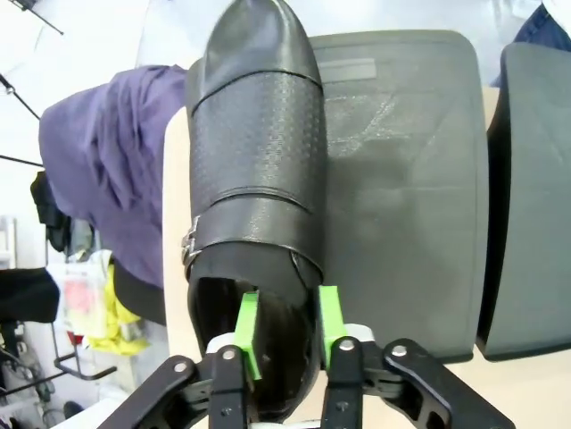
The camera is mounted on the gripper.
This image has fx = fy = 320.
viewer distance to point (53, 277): 1.29 m
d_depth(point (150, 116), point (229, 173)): 0.36 m
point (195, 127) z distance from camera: 0.18 m
